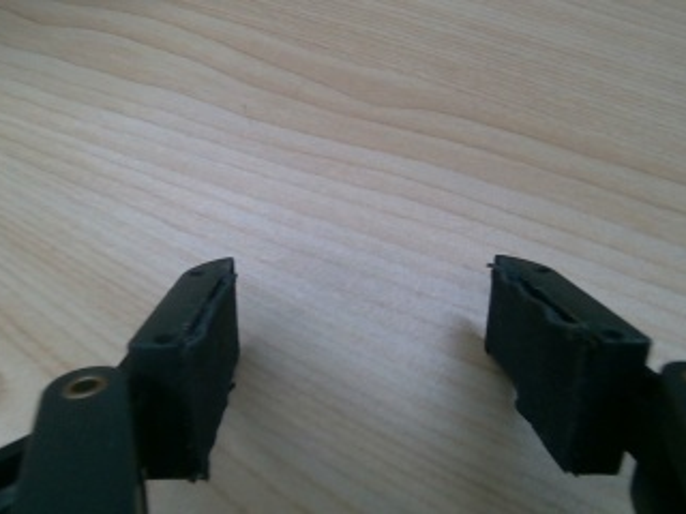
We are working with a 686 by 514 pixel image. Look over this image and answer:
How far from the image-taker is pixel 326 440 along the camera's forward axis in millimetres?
97

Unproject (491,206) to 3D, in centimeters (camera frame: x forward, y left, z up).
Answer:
(13.0, -4.1, 1.4)

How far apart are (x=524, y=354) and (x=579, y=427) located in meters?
0.015

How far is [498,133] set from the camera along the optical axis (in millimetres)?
144

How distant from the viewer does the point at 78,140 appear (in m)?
0.139

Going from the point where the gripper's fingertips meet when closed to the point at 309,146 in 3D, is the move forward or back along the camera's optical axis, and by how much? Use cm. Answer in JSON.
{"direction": "forward", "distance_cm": 2.7}

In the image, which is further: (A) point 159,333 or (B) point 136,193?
(B) point 136,193

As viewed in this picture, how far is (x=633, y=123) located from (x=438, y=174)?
0.219ft

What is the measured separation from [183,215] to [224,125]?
0.115ft

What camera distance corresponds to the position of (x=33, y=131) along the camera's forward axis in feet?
0.461

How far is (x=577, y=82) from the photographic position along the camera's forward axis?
158 mm

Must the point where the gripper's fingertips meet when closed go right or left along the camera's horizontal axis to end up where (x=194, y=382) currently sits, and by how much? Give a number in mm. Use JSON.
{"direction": "left", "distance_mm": 24}

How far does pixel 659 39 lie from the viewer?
0.171 metres

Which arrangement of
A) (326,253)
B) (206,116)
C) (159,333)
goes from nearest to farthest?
1. (159,333)
2. (326,253)
3. (206,116)

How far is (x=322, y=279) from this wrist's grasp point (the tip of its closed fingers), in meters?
0.010

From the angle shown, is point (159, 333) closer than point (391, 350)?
Yes

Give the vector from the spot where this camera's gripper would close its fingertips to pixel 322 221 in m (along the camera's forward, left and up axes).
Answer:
(0.013, 0.009, 0.016)

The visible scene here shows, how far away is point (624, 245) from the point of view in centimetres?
12.5

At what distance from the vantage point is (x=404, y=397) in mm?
102

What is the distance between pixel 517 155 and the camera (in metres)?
0.140

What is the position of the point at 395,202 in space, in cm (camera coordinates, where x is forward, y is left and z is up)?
(13.0, -1.4, 1.5)

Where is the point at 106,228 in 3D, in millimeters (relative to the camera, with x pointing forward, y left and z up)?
(123, 64, 8)

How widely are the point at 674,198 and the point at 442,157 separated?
0.212ft

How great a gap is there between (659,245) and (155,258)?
0.132m

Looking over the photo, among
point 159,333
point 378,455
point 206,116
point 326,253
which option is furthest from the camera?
point 206,116

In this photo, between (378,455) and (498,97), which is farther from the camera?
(498,97)

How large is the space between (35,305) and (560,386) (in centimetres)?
11.5
